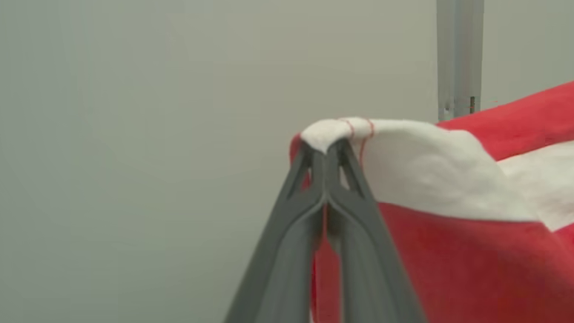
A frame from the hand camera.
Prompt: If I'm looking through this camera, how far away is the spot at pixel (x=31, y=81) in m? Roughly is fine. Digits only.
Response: 0.35

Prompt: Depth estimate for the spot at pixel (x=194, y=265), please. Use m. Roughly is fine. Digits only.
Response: 0.49

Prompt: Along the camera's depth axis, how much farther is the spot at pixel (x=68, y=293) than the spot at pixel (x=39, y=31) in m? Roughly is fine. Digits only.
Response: 0.12

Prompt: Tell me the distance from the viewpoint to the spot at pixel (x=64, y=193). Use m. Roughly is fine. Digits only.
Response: 0.41

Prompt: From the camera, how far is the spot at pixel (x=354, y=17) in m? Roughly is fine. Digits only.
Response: 0.40

